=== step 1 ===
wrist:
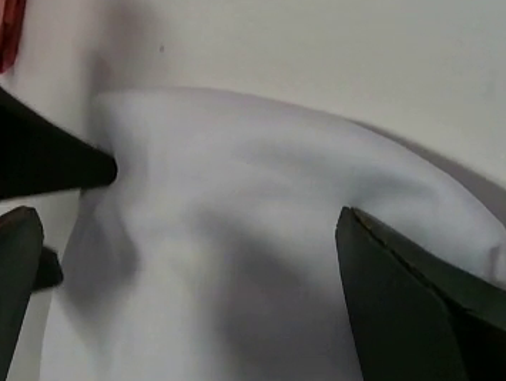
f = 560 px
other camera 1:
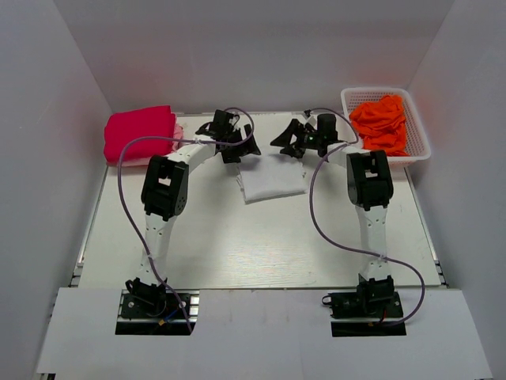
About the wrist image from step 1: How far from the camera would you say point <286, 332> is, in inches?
6.8 in
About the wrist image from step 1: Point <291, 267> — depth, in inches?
6.7 in
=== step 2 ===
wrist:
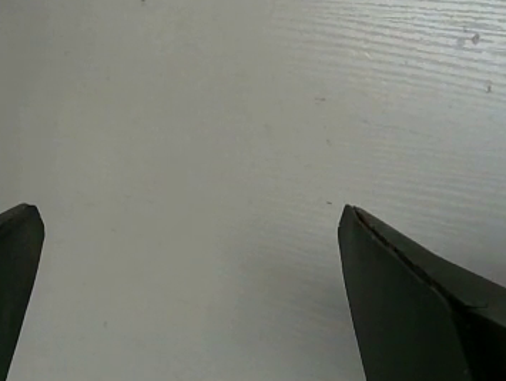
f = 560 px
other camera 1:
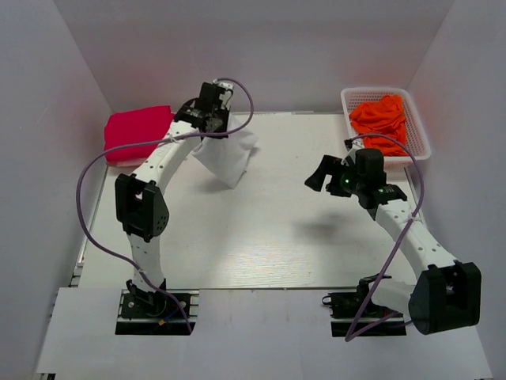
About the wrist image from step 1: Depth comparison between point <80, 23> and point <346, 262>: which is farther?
point <80, 23>
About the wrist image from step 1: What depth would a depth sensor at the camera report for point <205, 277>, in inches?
8.2 in
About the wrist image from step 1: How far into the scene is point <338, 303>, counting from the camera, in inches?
6.2 in
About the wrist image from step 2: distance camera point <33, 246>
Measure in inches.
5.6 in
